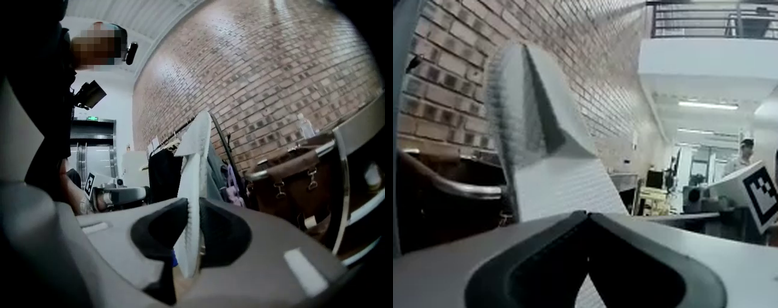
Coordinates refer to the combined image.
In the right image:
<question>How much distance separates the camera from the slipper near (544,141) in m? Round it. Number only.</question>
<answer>0.2</answer>
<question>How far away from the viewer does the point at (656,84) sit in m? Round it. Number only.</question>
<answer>3.4</answer>
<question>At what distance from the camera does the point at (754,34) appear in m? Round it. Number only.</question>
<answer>2.5</answer>
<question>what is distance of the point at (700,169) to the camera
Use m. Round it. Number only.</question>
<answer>5.2</answer>
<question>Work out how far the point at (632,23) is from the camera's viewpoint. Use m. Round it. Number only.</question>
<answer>2.5</answer>
